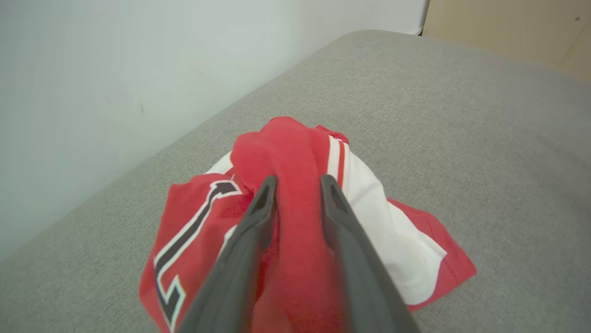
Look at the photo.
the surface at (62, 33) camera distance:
27 centimeters
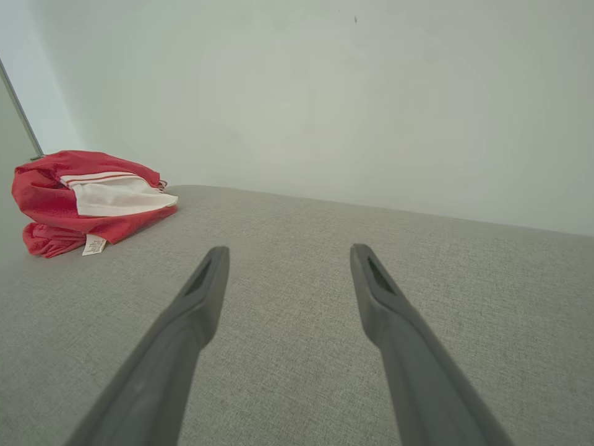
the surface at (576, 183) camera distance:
42 centimeters
